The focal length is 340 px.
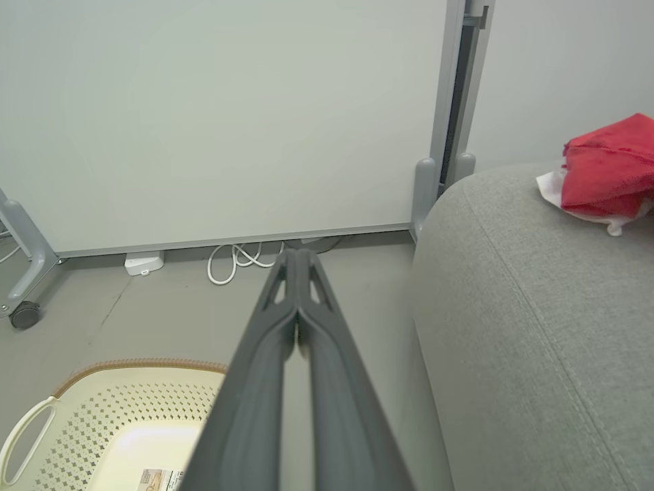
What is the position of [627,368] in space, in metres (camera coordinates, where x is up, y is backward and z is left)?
(-0.077, -0.214, -0.187)

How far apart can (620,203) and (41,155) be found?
939mm

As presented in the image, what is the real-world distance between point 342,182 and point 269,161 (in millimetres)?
163

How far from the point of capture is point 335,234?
0.82 metres

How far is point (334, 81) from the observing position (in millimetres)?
598

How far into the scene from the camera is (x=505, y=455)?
9.90 inches

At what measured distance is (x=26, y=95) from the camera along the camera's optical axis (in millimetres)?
570

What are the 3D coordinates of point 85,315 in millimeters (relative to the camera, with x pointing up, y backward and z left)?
(-167, -737, 575)

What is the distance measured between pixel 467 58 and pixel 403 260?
0.44 m

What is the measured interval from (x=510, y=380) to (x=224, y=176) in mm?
623

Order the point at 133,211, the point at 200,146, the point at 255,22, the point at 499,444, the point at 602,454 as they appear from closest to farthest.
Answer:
the point at 602,454
the point at 499,444
the point at 255,22
the point at 200,146
the point at 133,211

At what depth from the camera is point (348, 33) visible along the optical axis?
1.810 feet

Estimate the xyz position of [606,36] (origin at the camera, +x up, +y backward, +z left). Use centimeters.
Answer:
(35.8, -57.8, -48.0)

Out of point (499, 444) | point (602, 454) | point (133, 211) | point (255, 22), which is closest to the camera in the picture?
point (602, 454)

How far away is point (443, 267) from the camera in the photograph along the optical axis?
15.75 inches

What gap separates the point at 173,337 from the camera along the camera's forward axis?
0.68 metres

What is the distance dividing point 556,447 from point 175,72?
0.70 metres

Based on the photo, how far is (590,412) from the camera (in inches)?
8.23

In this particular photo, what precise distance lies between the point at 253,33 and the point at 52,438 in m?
0.68

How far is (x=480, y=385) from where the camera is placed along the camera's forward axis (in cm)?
29.6

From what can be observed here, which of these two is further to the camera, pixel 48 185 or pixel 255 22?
pixel 48 185

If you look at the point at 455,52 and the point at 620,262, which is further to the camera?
the point at 455,52

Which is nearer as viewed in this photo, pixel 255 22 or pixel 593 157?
pixel 593 157
